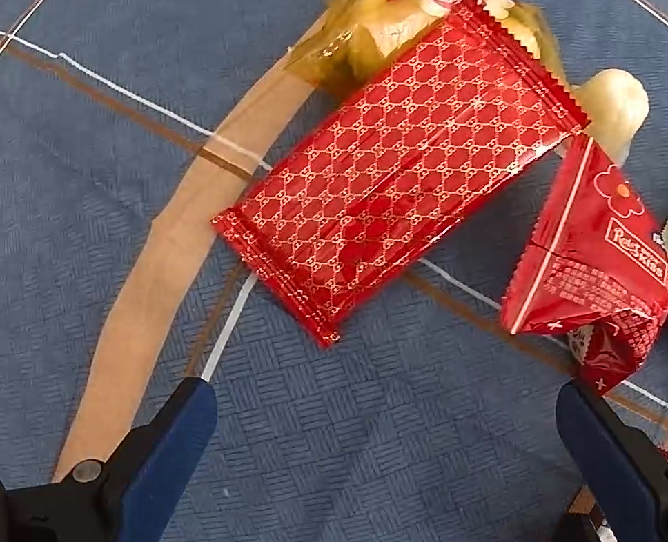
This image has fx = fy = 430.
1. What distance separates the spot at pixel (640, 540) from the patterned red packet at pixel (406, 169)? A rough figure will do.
118 millimeters
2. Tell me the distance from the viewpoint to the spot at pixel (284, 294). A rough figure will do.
142 millimeters
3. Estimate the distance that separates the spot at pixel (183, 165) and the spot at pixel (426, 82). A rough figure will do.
96 millimeters
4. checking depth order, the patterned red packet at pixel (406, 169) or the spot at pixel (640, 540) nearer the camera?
the spot at pixel (640, 540)
